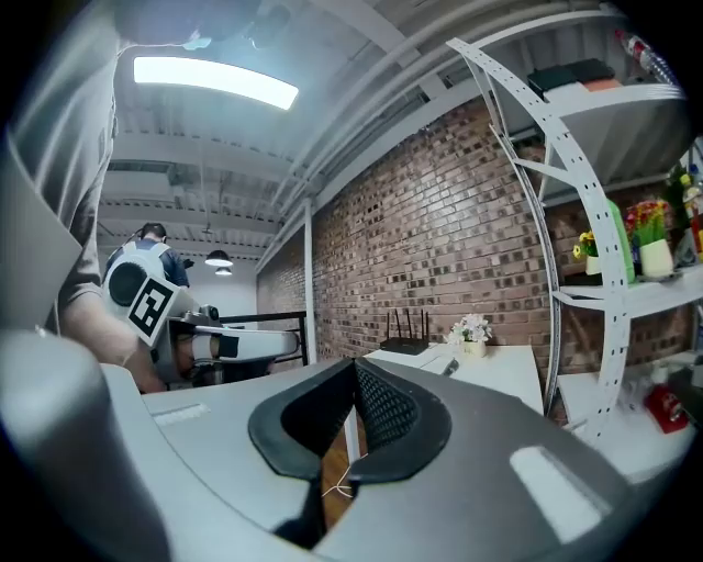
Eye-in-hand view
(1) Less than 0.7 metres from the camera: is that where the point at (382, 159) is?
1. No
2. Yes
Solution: 1
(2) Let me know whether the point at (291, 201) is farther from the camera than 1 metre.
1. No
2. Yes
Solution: 2
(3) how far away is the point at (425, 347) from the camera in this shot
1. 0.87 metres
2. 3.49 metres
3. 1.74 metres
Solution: 1
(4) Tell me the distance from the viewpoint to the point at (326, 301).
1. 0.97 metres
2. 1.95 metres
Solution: 2
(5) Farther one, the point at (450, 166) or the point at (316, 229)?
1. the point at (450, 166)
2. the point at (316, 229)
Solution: 2
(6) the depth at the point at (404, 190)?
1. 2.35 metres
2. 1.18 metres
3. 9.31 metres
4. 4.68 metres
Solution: 2
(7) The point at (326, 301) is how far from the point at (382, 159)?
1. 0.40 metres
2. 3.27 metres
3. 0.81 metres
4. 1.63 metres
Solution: 4
